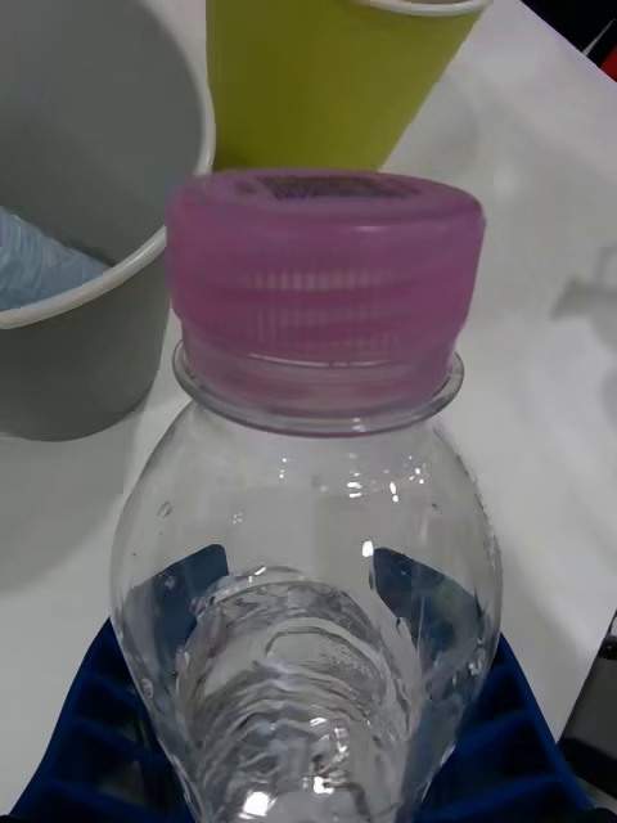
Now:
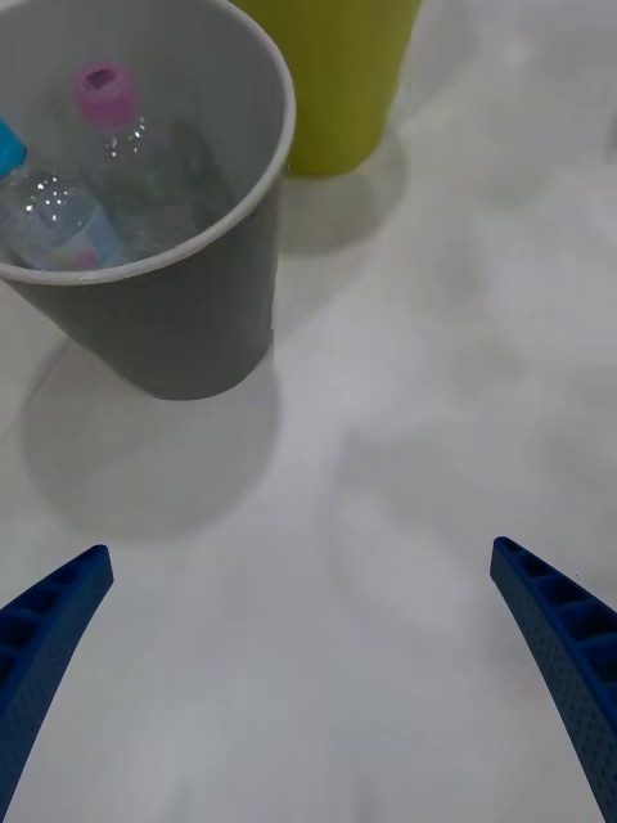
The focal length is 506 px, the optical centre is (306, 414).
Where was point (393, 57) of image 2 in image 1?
[374, 138]
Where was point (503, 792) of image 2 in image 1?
out of view
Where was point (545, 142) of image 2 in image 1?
[500, 273]
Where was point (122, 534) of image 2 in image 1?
out of view
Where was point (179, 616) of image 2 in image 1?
out of view
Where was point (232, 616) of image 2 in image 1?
out of view
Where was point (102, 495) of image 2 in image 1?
out of view
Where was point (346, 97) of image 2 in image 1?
[314, 158]
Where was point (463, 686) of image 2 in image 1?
out of view
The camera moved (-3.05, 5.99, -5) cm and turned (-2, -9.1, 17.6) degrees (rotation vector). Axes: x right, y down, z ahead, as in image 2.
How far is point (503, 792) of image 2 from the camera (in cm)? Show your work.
In image 1: out of view, so can't triangulate
Estimated depth ≈ 35.5 cm
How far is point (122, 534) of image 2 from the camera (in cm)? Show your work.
In image 1: out of view, so can't triangulate
Estimated depth ≈ 41.4 cm
